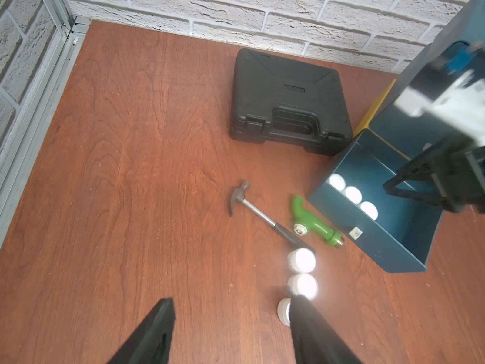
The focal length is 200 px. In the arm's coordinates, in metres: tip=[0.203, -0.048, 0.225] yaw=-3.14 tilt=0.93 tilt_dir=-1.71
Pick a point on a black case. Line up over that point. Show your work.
Black case: pixel (287, 100)
Spot straight below the gripper: (206, 294)
Gap right in the picture ≈ 0.130 m
Gap up in the picture ≈ 0.308 m
Picture right, in the arm's axes = (cos(yaw), sin(yaw)) = (cos(-3.14), sin(-3.14)) = (-1.000, -0.002)
Picture up, in the arm's axes = (-sin(yaw), cos(yaw)) = (0.002, -1.000)
Move = gap right × picture right + gap up × picture up = 0.130 × (-1.000, -0.002) + 0.308 × (0.002, -1.000) = (-0.129, -0.308) m
New position = tip + move = (0.203, -0.048) + (-0.129, -0.308) = (0.074, -0.356) m
Distance to move = √((-0.129)² + (-0.308)²) = 0.334 m
Lined up before moving (within 0.02 m)? 0.334 ≥ 0.02, so no
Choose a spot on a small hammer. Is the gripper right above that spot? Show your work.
Small hammer: pixel (297, 243)
Spot straight below the gripper: (206, 294)
Gap right in the picture ≈ 0.146 m
Gap up in the picture ≈ 0.072 m
Picture right, in the arm's axes = (cos(yaw), sin(yaw)) = (cos(-3.14), sin(-3.14)) = (-1.000, -0.002)
Picture up, in the arm's axes = (-sin(yaw), cos(yaw)) = (0.002, -1.000)
Move = gap right × picture right + gap up × picture up = 0.146 × (-1.000, -0.002) + 0.072 × (0.002, -1.000) = (-0.146, -0.072) m
New position = tip + move = (0.203, -0.048) + (-0.146, -0.072) = (0.057, -0.120) m
Distance to move = √((-0.146)² + (-0.072)²) = 0.163 m
Lined up (within 0.02 m)? 0.163 ≥ 0.02, so no
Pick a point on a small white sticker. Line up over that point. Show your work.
Small white sticker: pixel (356, 231)
Spot straight below the gripper: (206, 294)
Gap right in the picture ≈ 0.244 m
Gap up in the picture ≈ 0.088 m
Picture right, in the arm's axes = (cos(yaw), sin(yaw)) = (cos(-3.14), sin(-3.14)) = (-1.000, -0.002)
Picture up, in the arm's axes = (-sin(yaw), cos(yaw)) = (0.002, -1.000)
Move = gap right × picture right + gap up × picture up = 0.244 × (-1.000, -0.002) + 0.088 × (0.002, -1.000) = (-0.244, -0.088) m
New position = tip + move = (0.203, -0.048) + (-0.244, -0.088) = (-0.041, -0.136) m
Distance to move = √((-0.244)² + (-0.088)²) = 0.259 m
Lined up before moving (within 0.02 m)? 0.259 ≥ 0.02, so no
